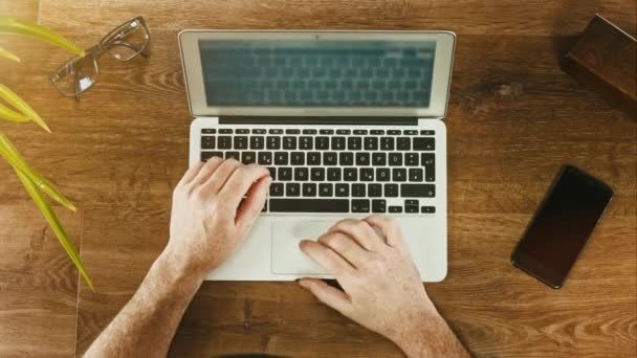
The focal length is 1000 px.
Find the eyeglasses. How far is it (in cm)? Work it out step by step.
Position in the image: (88, 64)
Endpoints: (57, 88), (146, 26)
Size in pixels = √((146 − 57)² + (88 − 26)²) = 108 px
True size ≈ 12.9 cm
Distance from the camera = focal length × true size ÷ size in pixels = 1000 × 12.9 ÷ 108 = 119.4 cm
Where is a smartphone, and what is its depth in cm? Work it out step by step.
Position in the image: (562, 226)
Endpoints: (533, 275), (590, 176)
Size in pixels = √((590 − 533)² + (275 − 176)²) = 114 px
True size ≈ 13.3 cm
Distance from the camera = focal length × true size ÷ size in pixels = 1000 × 13.3 ÷ 114 = 116.7 cm
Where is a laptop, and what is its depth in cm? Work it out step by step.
Position in the image: (326, 135)
Endpoints: (183, 66), (445, 194)
Size in pixels = √((445 − 183)² + (194 − 66)²) = 292 px
True size ≈ 33.8 cm
Distance from the camera = focal length × true size ÷ size in pixels = 1000 × 33.8 ÷ 292 = 115.8 cm
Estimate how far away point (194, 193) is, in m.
1.139
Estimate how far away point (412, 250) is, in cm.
115.5
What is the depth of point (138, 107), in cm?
119.4
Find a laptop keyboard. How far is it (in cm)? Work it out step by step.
Position in the image: (336, 168)
Endpoints: (202, 151), (435, 178)
Size in pixels = √((435 − 202)² + (178 − 151)²) = 235 px
True size ≈ 27.3 cm
Distance from the camera = focal length × true size ÷ size in pixels = 1000 × 27.3 ÷ 235 = 116.2 cm
